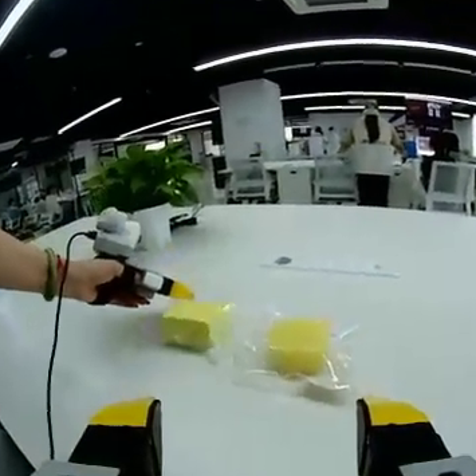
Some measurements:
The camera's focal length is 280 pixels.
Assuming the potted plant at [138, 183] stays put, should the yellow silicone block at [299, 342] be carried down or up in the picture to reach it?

Up.

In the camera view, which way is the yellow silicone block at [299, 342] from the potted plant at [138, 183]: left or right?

Right.

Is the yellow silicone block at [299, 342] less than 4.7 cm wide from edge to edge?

No.

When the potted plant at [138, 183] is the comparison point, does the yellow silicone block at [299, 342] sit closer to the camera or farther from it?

Closer.

